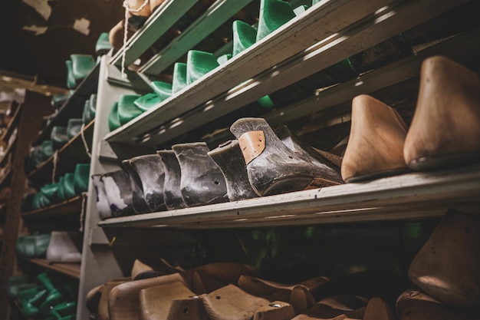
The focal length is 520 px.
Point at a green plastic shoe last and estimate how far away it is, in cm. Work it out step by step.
Pixel: (242, 36)
Opposite edges: (238, 54), (245, 23)
Size in the image = √((245 − 238)² + (54 − 23)²) = 32 px
True size ≈ 7.1 cm
Distance from the camera = focal length × true size / size in the image = 520 × 7.1 / 32 = 115.4 cm
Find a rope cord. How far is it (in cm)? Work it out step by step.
Pixel: (85, 140)
Opposite edges: (82, 124), (89, 156)
Size in the image = √((89 − 82)² + (156 − 124)²) = 33 px
True size ≈ 12.2 cm
Distance from the camera = focal length × true size / size in the image = 520 × 12.2 / 33 = 192.2 cm
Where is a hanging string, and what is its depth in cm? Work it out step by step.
Pixel: (83, 212)
Opposite edges: (80, 232), (84, 192)
Size in the image = √((84 − 80)² + (232 − 192)²) = 40 px
True size ≈ 13.1 cm
Distance from the camera = focal length × true size / size in the image = 520 × 13.1 / 40 = 170.3 cm
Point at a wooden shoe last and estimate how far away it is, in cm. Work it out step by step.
Pixel: (275, 161)
Opposite edges: (230, 128), (313, 188)
Size in the image = √((313 − 230)² + (188 − 128)²) = 102 px
True size ≈ 19.4 cm
Distance from the camera = focal length × true size / size in the image = 520 × 19.4 / 102 = 98.9 cm
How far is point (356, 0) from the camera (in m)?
0.954
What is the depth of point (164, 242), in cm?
170.0
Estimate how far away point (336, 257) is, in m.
1.268
